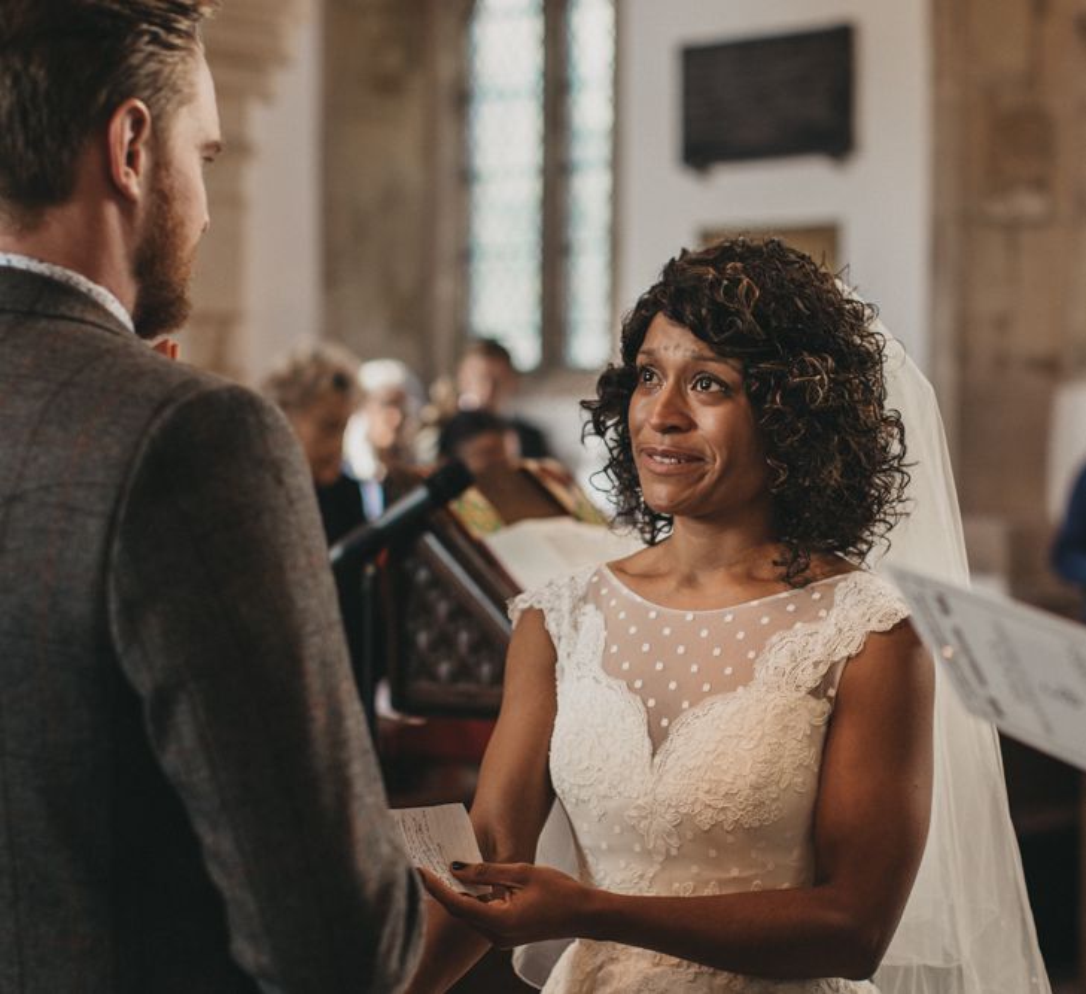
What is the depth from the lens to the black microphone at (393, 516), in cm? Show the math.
Edges: (332, 568), (467, 468)
Actual span across the line of sight ~ 25.4 cm
Apparent span = sqrt((467 - 332)**2 + (568 - 468)**2) = 168 px
Focal length ~ 1640 px
Depth = focal length * actual span / apparent span = 1640 * 25.4 / 168 = 248.0 cm
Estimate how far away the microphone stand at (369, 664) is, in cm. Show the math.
Edges: (375, 561), (373, 742)
Actual span across the line of sight ~ 29.5 cm
Apparent span = sqrt((375 - 373)**2 + (742 - 561)**2) = 181 px
Depth = focal length * actual span / apparent span = 1640 * 29.5 / 181 = 267.3 cm
